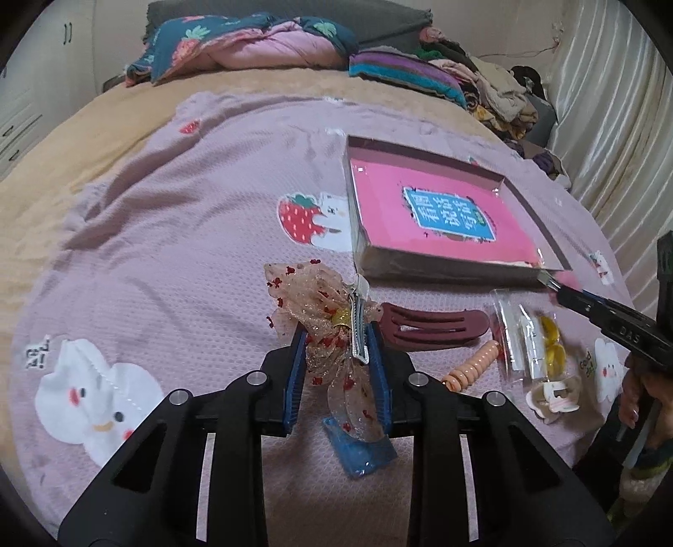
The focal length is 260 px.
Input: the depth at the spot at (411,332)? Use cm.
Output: The camera is 18.8 centimetres from the spot at (411,332).
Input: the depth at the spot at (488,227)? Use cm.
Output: The camera is 31.4 centimetres from the spot at (488,227).
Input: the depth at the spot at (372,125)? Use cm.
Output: The camera is 46.0 centimetres from the spot at (372,125).
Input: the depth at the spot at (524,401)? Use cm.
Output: The camera is 16.6 centimetres from the spot at (524,401).
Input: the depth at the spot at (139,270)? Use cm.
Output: The camera is 18.5 centimetres from the spot at (139,270).
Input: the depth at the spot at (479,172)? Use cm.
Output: The camera is 37.9 centimetres from the spot at (479,172).
